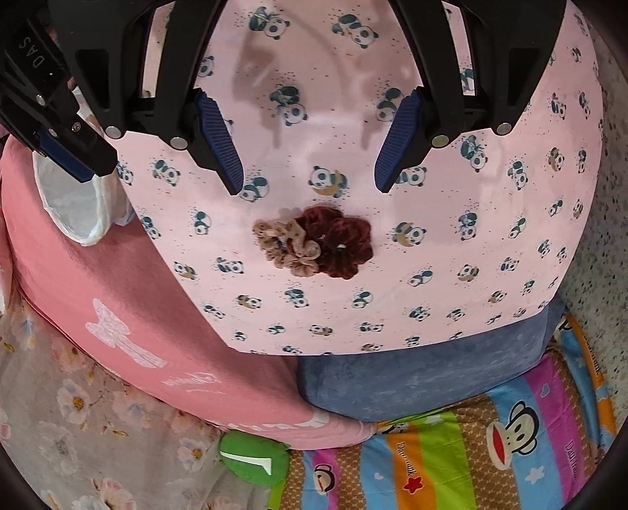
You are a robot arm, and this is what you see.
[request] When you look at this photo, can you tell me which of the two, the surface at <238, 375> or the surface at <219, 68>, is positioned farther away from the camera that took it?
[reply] surface at <238, 375>
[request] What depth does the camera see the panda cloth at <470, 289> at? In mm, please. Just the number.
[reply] 283
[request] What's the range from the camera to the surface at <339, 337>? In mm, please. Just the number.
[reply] 364
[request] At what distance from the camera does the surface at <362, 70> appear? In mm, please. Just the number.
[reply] 150
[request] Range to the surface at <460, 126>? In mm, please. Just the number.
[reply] 62
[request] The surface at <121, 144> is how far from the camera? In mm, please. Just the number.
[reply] 194
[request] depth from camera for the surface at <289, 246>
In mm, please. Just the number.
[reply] 236
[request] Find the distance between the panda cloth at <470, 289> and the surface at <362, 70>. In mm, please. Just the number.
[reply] 302
